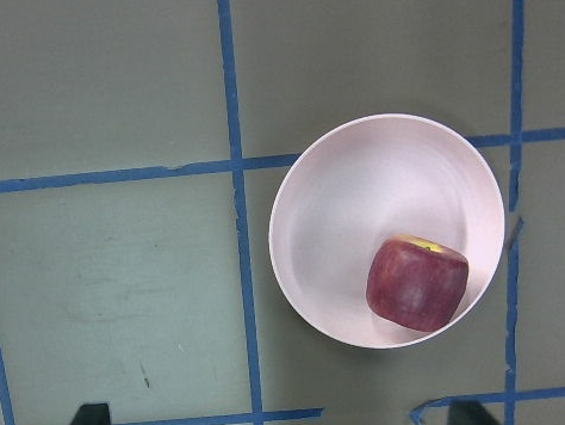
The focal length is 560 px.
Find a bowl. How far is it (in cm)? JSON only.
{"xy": [385, 176], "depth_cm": 47.6}
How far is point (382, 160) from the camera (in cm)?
47.3
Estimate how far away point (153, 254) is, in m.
0.497
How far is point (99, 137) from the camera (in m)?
0.475
